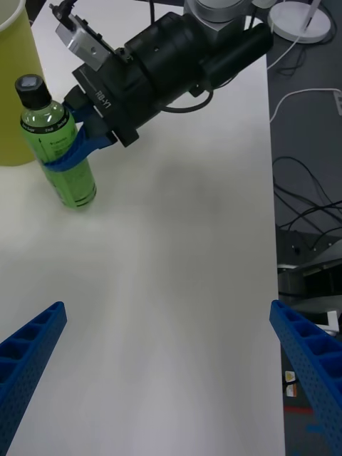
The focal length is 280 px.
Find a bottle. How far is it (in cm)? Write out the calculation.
Position in the image: (60, 153)
Endpoints: (32, 150), (76, 129)
Apparent span = sqrt((76 - 32)^2 + (150 - 129)^2) = 49 px
True span ≈ 6.0 cm
Depth = focal length * true span / apparent span = 280 * 6.0 / 49 = 34.3 cm
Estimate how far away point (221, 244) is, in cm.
43.5
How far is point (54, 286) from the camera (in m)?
0.407
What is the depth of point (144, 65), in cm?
27.6
